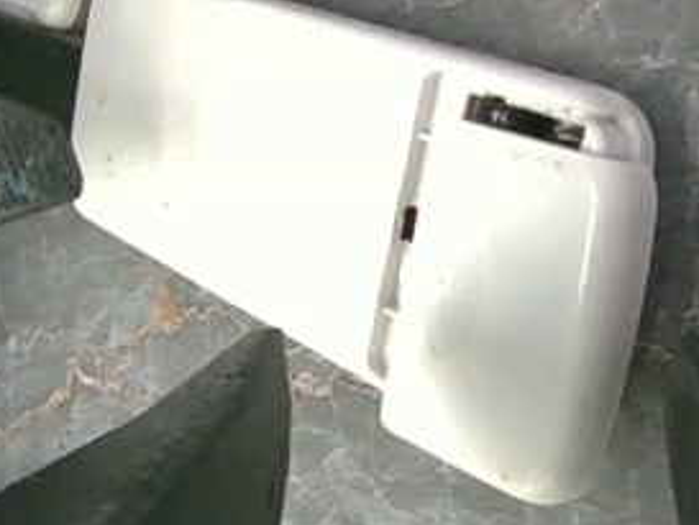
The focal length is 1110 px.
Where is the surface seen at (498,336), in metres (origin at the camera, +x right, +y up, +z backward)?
(0.021, -0.010, -0.154)

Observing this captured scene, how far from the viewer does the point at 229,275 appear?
0.200 meters

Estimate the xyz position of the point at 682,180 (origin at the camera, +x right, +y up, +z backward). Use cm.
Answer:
(4.7, 1.1, -15.0)

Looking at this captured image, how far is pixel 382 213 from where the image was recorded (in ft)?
0.556

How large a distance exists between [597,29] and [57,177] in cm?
8.9

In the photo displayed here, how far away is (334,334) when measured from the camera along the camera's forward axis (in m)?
0.179

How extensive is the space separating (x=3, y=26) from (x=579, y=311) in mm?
154

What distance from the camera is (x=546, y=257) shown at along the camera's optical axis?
14.7 centimetres

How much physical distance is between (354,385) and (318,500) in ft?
0.082

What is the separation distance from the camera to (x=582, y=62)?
0.162 m

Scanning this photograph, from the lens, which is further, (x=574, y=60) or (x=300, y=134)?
(x=300, y=134)

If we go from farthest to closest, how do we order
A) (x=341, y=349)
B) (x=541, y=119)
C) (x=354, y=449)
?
(x=354, y=449) > (x=341, y=349) > (x=541, y=119)

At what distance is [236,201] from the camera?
19.8 centimetres

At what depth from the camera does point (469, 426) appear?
0.521 ft

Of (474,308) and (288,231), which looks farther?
(288,231)

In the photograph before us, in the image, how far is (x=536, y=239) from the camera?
0.148 m

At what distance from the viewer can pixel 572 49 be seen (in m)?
0.164

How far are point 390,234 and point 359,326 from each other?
0.016 m

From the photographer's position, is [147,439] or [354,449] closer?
[147,439]

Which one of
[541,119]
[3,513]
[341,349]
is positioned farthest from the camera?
[341,349]

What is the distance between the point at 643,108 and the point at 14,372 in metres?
0.212

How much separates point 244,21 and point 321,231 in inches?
1.65

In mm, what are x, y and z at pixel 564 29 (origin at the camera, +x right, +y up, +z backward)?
(33, 36, -165)
